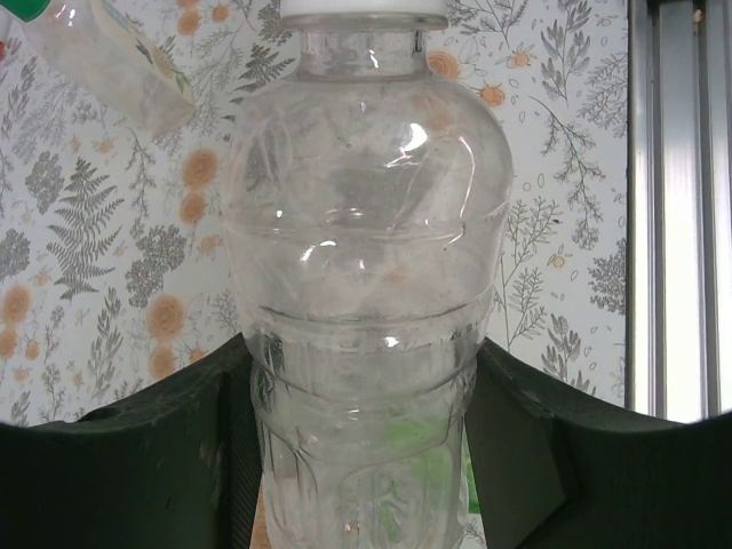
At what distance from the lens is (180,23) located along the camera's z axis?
0.484 meters

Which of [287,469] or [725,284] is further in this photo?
[725,284]

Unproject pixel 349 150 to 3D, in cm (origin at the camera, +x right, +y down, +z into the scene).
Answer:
(-0.2, -2.1, 7.4)

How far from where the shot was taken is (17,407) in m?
0.443

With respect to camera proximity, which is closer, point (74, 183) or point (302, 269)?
point (302, 269)

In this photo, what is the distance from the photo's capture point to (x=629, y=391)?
0.971 feet

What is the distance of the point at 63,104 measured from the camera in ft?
1.679

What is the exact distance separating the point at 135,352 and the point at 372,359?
39.8cm

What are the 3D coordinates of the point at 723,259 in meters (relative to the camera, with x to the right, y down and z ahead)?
(0.241, -0.011, 0.295)

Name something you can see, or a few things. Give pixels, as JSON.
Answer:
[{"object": "clear bottle", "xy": [366, 263]}]

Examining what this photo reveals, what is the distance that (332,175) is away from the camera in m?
0.075

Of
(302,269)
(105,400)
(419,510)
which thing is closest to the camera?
(302,269)

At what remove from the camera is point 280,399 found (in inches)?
3.61

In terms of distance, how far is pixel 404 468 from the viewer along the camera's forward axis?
9.5cm

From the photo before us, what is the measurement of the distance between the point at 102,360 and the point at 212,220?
6.74 inches

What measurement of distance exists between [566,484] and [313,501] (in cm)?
5.7

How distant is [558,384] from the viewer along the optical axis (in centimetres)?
9.0

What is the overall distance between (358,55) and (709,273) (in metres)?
0.322
